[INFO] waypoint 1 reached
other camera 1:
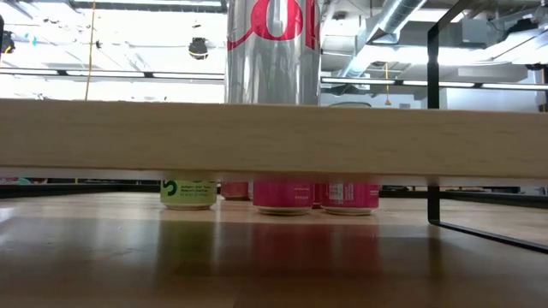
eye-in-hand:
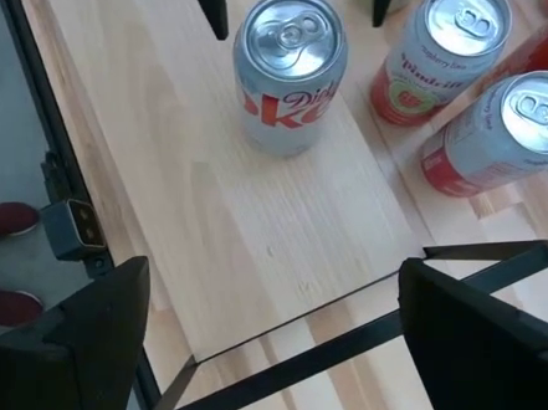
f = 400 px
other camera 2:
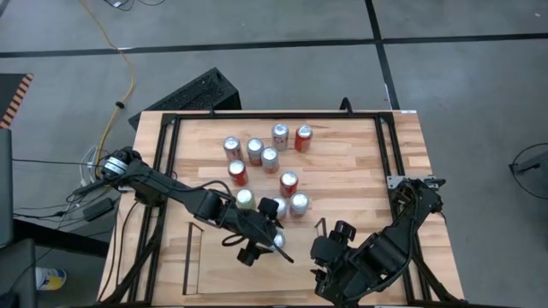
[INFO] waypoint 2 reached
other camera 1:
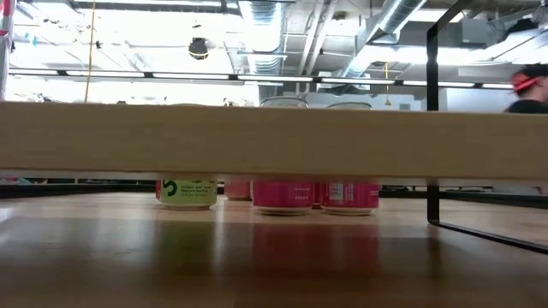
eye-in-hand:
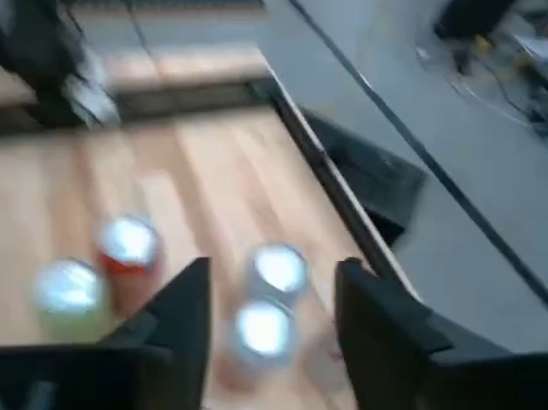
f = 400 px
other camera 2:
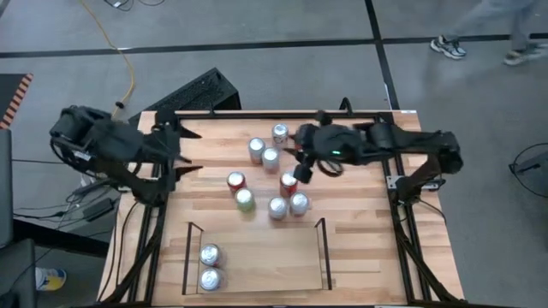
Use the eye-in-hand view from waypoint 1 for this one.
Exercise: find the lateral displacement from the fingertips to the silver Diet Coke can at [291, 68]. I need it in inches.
Right: 0.7 inches.

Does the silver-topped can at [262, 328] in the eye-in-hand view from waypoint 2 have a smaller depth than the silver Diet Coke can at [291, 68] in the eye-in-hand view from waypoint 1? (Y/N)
N.

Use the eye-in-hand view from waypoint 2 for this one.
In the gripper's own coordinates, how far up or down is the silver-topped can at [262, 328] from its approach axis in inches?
Down: 6.6 inches.

